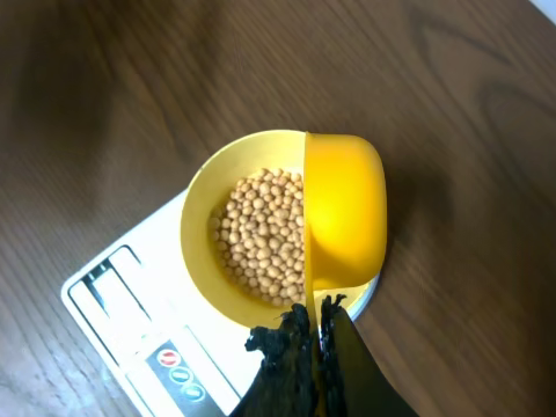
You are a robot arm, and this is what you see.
(1) What's the camera's distance to point column 38, row 184 (cm)? Round it.
Solution: about 31 centimeters
(2) Now find how far point column 127, row 125 is from point column 210, row 99. I need it in cm. Round it.
Solution: about 7 centimeters
(3) What's the distance to point column 494, row 229 from the camera position (cm)? Round it.
Solution: about 30 centimeters
